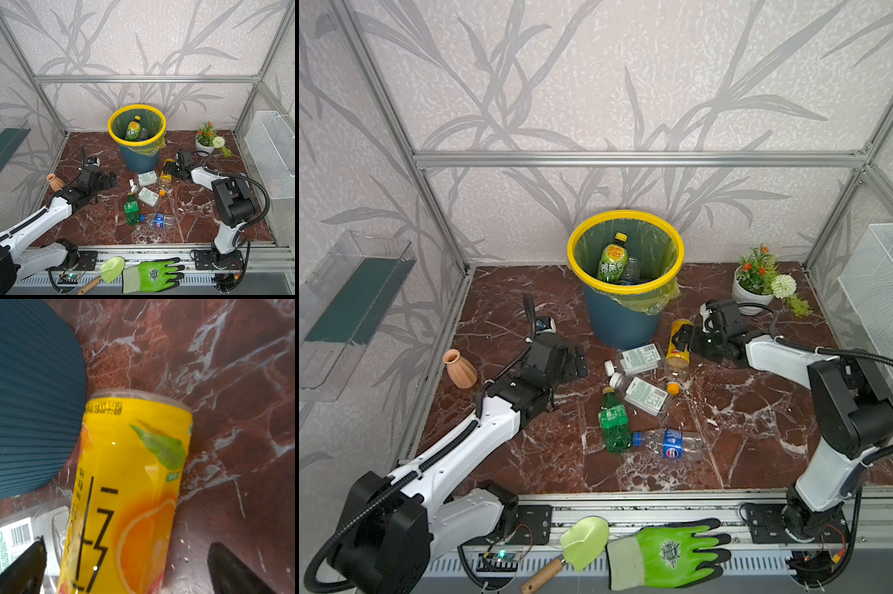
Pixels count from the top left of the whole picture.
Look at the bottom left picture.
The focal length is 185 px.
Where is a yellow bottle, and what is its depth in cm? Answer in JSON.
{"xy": [133, 464], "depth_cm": 8.6}
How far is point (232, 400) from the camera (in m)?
0.12
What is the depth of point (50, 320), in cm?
14.6
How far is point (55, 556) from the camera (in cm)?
13.3
